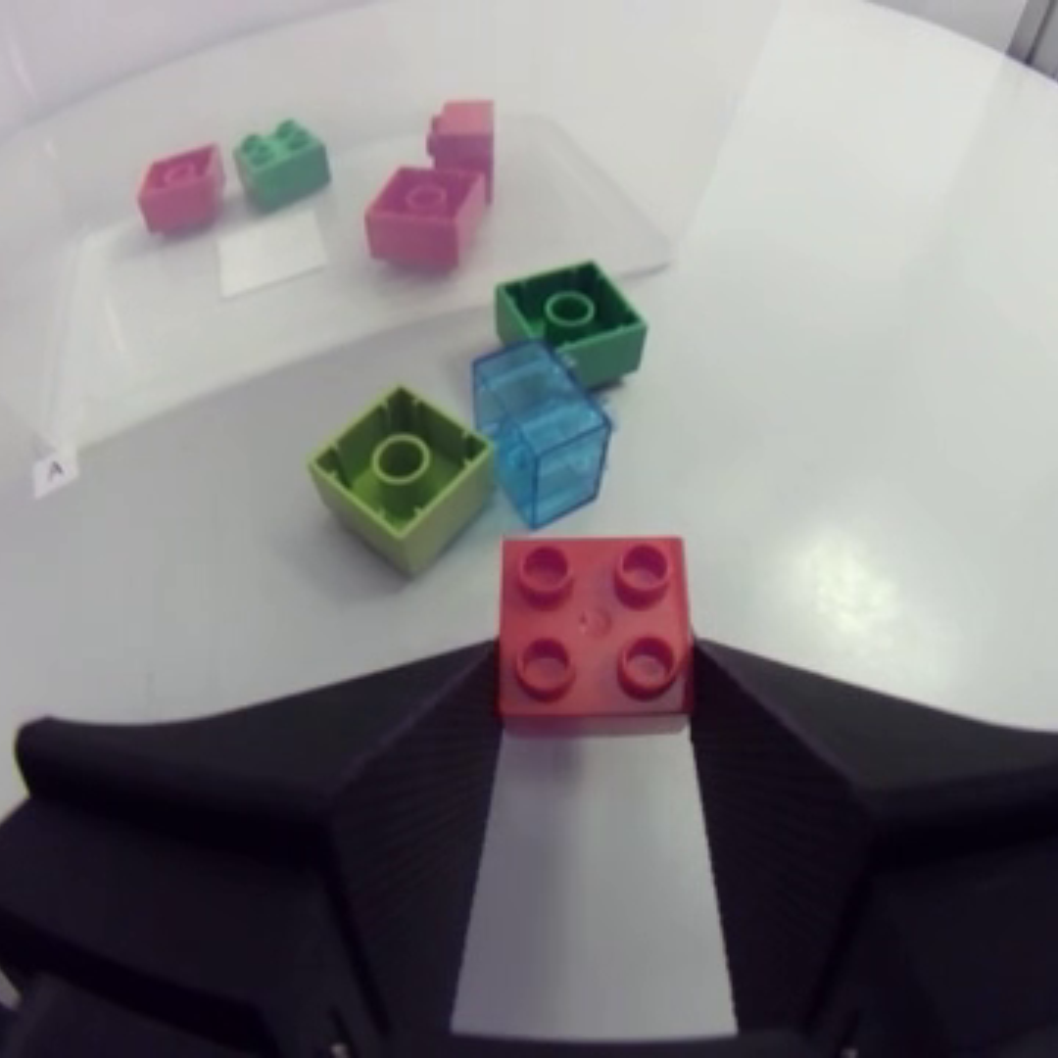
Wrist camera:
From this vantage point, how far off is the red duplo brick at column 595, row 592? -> About 10.8 cm.
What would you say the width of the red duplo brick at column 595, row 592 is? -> About 3.0 cm.
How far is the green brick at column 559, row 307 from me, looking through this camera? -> About 18.4 cm.
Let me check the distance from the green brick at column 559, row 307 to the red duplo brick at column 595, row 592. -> About 10.2 cm.
